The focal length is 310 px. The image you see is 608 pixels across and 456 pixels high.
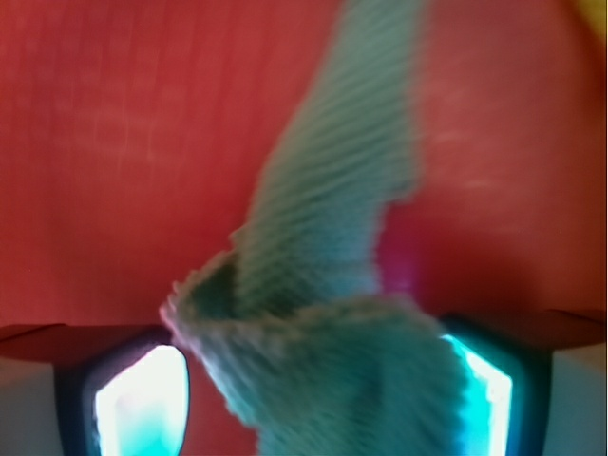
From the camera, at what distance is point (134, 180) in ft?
0.288

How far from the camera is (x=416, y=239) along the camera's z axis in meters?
0.077

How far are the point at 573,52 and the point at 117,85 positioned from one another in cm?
11.5

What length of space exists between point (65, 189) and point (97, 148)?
0.059 feet

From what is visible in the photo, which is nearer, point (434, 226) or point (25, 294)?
point (434, 226)

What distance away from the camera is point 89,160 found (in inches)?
3.51

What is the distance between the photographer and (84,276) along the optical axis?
0.318 ft

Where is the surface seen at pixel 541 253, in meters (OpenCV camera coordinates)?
(0.062, 0.005, 0.072)

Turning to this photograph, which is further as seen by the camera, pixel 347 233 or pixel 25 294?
pixel 25 294

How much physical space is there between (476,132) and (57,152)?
11.6 centimetres

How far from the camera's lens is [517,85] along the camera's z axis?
6.7 centimetres

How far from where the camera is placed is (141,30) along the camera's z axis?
8.0cm

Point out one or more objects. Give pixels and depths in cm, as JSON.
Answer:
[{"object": "cloth", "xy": [323, 284], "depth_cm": 7.8}]

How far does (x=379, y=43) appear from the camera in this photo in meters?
0.071

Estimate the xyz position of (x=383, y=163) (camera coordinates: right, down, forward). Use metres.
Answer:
(0.023, -0.016, 0.074)

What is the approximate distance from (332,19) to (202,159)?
4.7 centimetres

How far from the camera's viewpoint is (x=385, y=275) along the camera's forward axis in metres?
0.076
